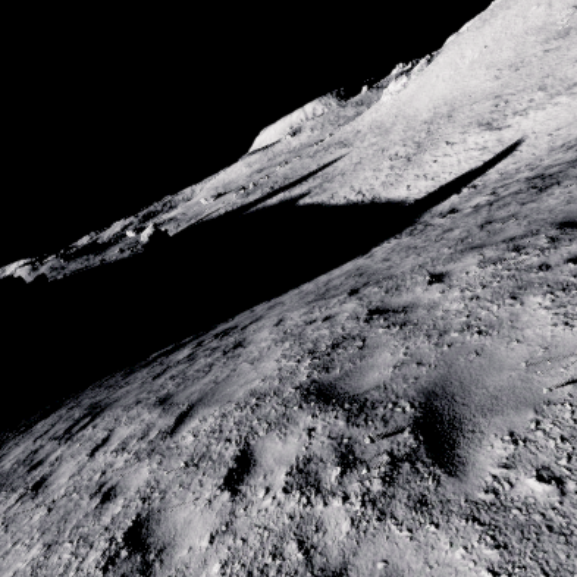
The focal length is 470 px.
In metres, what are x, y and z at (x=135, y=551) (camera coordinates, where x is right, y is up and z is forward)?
(-1.28, -2.23, 4.10)

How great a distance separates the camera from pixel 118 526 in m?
4.64

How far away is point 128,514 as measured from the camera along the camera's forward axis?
4744 millimetres

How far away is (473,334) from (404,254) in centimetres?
717

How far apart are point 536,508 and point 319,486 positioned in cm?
161

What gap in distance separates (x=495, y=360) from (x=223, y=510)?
260 centimetres

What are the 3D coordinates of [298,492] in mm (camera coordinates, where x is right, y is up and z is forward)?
(93, -1566, 3606)

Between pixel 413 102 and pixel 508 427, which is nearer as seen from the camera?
pixel 508 427

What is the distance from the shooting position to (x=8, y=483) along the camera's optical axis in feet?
27.7

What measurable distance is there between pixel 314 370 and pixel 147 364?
10086 millimetres

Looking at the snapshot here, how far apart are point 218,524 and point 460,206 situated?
19.6 meters

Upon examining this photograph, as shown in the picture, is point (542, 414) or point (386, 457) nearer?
point (542, 414)

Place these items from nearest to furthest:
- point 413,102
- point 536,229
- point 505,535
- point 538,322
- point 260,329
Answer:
point 505,535
point 538,322
point 536,229
point 260,329
point 413,102

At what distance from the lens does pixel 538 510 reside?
7.75 feet

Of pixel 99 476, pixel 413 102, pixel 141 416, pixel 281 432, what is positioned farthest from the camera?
pixel 413 102

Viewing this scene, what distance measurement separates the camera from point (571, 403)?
2895 mm

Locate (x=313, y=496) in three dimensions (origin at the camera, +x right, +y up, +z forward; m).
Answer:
(0.20, -1.54, 3.46)

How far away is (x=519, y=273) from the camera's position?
211 inches

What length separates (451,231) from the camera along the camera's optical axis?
11.2 m

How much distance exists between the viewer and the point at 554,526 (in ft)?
7.35

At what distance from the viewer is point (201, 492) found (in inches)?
173

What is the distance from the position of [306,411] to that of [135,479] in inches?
87.9

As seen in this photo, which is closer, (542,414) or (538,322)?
(542,414)
